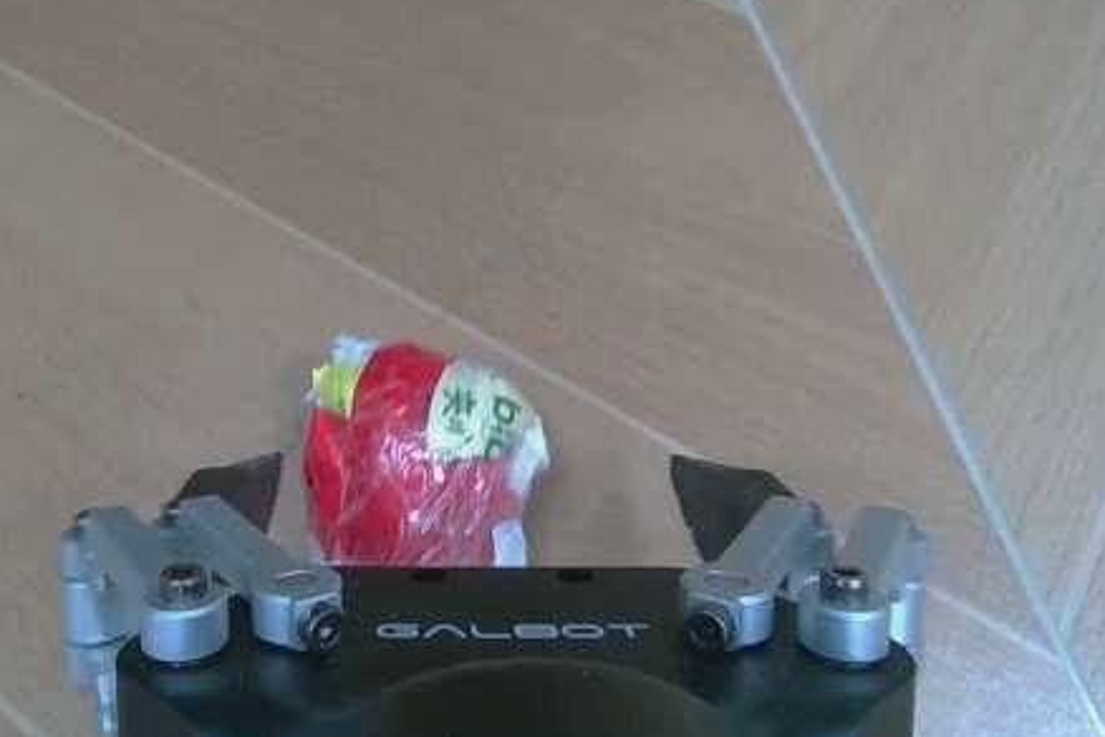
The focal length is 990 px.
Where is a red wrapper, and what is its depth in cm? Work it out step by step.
Position in the image: (420, 450)
Edges: (302, 448), (549, 459)
Apparent span = √((549 − 302)² + (459 − 448)²) = 247 px
Actual span ≈ 5.5 cm
Distance from the camera = focal length × actual span ÷ apparent span = 990 × 5.5 ÷ 247 = 22.0 cm
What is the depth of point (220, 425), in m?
0.26
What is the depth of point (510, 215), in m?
0.28
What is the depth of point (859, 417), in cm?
24.1
